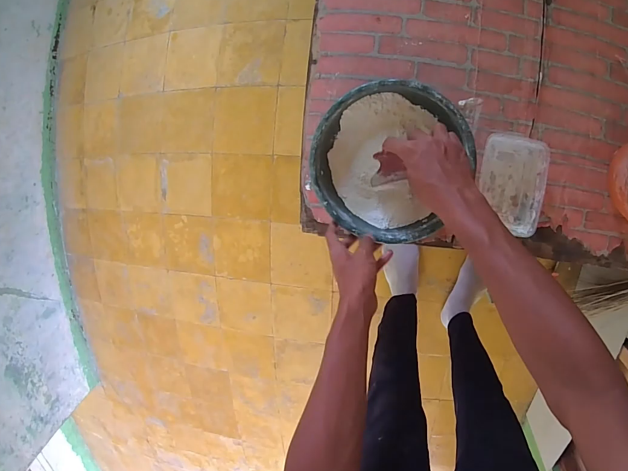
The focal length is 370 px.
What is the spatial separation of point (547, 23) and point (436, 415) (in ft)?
4.262

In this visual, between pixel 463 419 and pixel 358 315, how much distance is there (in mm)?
416

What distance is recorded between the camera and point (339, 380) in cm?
39.8

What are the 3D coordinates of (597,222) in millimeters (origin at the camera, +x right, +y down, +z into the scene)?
(531, -36, 554)

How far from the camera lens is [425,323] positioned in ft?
3.689

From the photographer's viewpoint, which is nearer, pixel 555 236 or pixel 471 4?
pixel 471 4

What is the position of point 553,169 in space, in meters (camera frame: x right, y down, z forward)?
(0.418, -0.130, 0.555)

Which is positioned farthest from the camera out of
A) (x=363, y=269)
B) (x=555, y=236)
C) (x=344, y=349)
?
(x=555, y=236)

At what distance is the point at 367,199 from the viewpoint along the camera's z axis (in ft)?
2.034

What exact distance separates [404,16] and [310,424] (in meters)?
0.621

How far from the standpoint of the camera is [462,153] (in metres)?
0.433

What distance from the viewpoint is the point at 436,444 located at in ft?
4.046

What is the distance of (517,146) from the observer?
1.817 ft

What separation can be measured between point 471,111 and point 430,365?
922 mm

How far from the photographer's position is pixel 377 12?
21.61 inches

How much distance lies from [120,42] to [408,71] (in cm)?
107.1

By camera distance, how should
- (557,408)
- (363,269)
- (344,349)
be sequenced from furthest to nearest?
1. (363,269)
2. (344,349)
3. (557,408)

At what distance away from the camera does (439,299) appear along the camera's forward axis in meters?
1.068

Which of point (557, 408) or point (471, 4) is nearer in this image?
point (557, 408)

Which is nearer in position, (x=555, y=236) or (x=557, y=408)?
(x=557, y=408)

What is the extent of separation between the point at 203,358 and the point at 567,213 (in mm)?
1297

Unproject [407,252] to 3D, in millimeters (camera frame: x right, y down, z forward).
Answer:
(255, 46, 993)

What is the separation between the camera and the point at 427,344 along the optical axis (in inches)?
45.27
